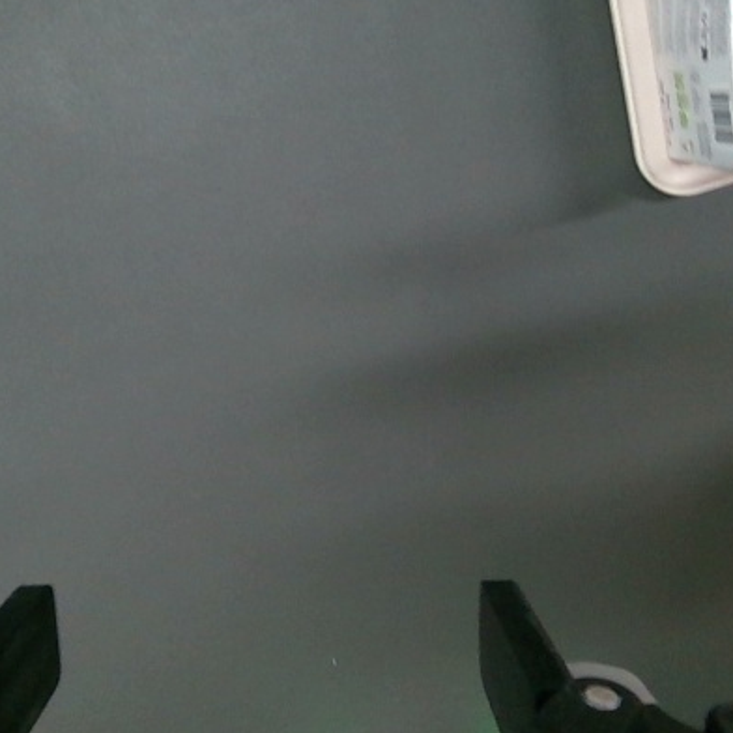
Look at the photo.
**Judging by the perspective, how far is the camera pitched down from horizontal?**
69 deg

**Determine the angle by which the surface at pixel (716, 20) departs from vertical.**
3 deg

